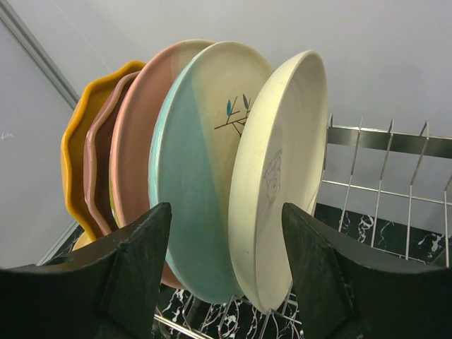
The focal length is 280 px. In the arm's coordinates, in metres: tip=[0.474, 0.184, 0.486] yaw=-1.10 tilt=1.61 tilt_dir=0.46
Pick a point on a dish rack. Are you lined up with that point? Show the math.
Dish rack: at (422, 145)
Going straight down, the gripper lands at: (226, 210)
Offset right in the picture ≈ 0.184 m
Offset up in the picture ≈ 0.127 m
Picture right, in the arm's axes = (cos(yaw), sin(yaw)) = (cos(-1.10), sin(-1.10)) = (0.454, -0.891)
Picture up, in the arm's axes = (-sin(yaw), cos(yaw)) = (0.891, 0.454)
Move = offset right × picture right + offset up × picture up = 0.184 × (0.454, -0.891) + 0.127 × (0.891, 0.454) = (0.197, -0.106) m
Target = tip + move = (0.474, 0.184) + (0.197, -0.106) = (0.671, 0.078) m
Distance to move = √(0.197² + (-0.106)²) = 0.224 m
Lined up (within 0.02 m)? 0.224 ≥ 0.02, so no
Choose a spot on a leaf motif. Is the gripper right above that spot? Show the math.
Leaf motif: at (229, 105)
Going straight down, the gripper lands at: (226, 210)
Offset right in the picture ≈ 0.002 m
Offset up in the picture ≈ 0.097 m
Picture right, in the arm's axes = (cos(yaw), sin(yaw)) = (cos(-1.10), sin(-1.10)) = (0.454, -0.891)
Picture up, in the arm's axes = (-sin(yaw), cos(yaw)) = (0.891, 0.454)
Move = offset right × picture right + offset up × picture up = 0.002 × (0.454, -0.891) + 0.097 × (0.891, 0.454) = (0.087, 0.042) m
Target = tip + move = (0.474, 0.184) + (0.087, 0.042) = (0.561, 0.226) m
Distance to move = √(0.087² + 0.042²) = 0.097 m
Lined up (within 0.02 m)? 0.097 ≥ 0.02, so no
